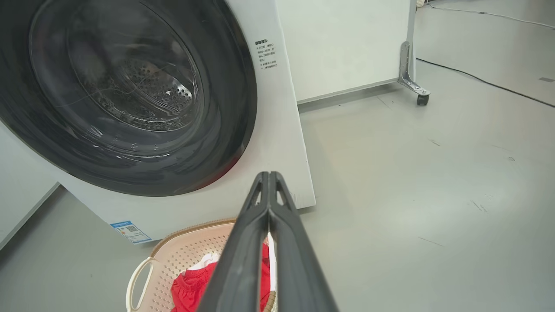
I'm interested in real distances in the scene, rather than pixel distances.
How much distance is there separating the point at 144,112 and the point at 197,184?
0.648 ft

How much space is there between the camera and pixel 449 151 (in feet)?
2.306

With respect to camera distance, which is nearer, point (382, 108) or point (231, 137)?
point (231, 137)

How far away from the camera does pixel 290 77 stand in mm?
408

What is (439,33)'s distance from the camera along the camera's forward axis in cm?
153.8

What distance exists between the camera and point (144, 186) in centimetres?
49.6

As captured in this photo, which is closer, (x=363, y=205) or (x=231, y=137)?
(x=231, y=137)

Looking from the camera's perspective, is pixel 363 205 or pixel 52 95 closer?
pixel 52 95

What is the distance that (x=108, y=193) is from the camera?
1.784 ft

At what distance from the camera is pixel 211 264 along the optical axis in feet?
1.745

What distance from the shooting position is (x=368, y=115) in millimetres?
1006

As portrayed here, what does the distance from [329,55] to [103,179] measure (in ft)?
3.129

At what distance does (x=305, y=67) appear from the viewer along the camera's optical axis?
3.204 feet

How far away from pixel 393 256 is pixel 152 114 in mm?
640

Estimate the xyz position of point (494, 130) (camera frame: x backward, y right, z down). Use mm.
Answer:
(-710, 751, -142)

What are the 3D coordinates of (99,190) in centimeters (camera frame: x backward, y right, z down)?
(-53.7, -45.6, 4.9)

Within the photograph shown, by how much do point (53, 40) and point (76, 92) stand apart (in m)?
0.100
